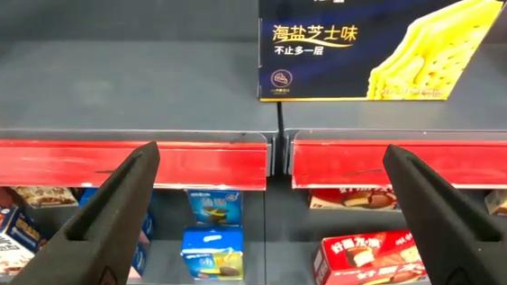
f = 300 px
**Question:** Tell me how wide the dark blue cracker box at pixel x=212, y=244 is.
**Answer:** 0.10 meters.

